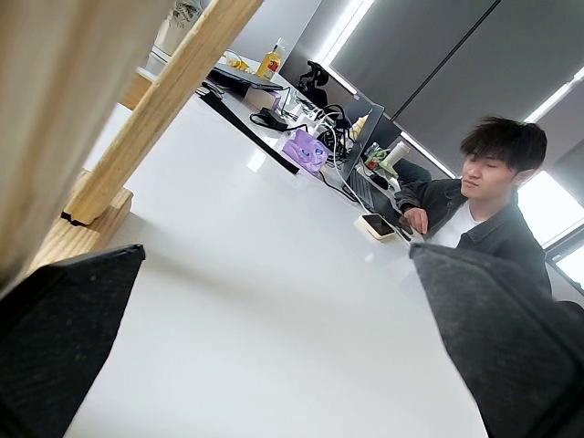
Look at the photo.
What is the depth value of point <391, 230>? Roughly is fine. 692 mm.
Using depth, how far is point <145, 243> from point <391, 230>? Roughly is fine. 589 mm.
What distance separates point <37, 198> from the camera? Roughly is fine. 72 mm.
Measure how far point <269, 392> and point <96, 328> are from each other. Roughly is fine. 176 mm.
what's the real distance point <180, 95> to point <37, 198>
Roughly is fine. 119 mm.
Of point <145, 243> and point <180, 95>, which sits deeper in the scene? Point <145, 243>.
